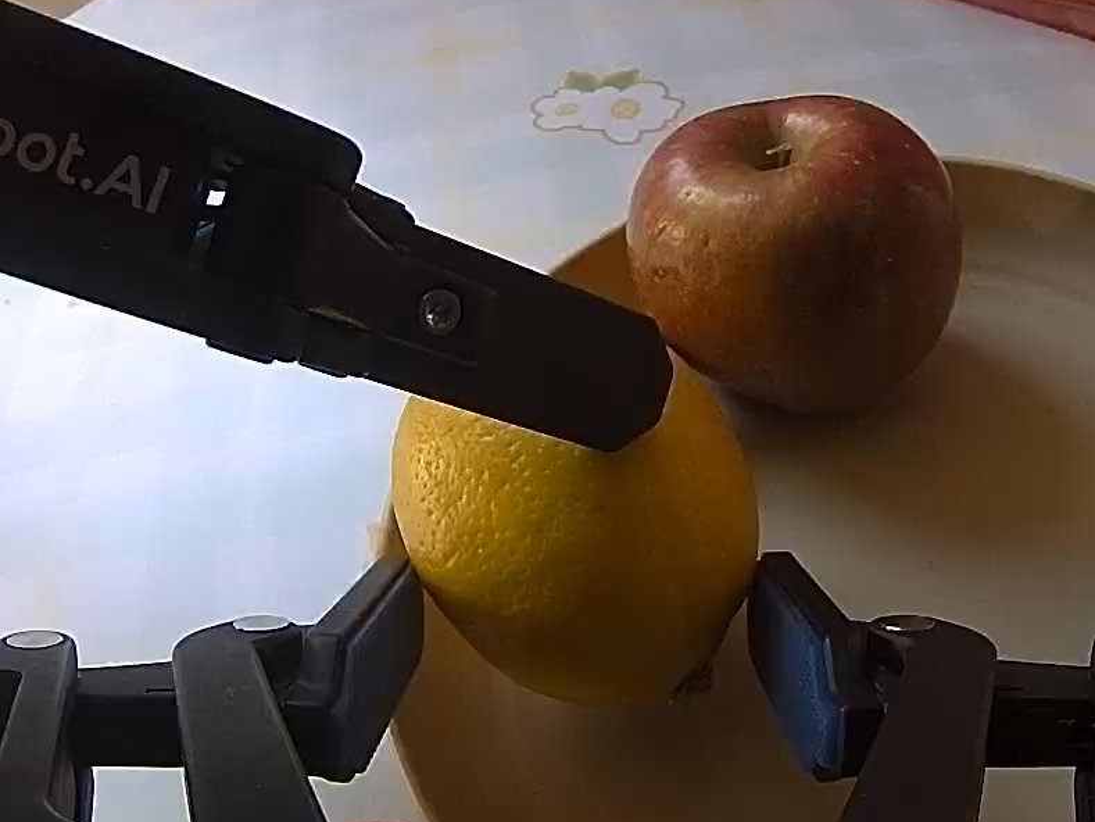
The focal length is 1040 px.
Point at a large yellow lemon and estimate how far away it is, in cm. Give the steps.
Location: (590, 574)
Endpoints: (415, 569), (756, 516)
Apparent span = √((756 - 415)² + (569 - 516)²) = 345 px
Physical span ≈ 4.4 cm
Distance from the camera = focal length × physical span / apparent span = 1040 × 4.4 / 345 = 13.3 cm
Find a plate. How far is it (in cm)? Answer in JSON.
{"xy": [968, 499], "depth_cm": 19.6}
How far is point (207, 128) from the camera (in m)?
0.08
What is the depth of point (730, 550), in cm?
12.8
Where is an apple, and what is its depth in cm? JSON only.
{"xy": [790, 235], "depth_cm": 18.1}
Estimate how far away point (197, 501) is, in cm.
23.3
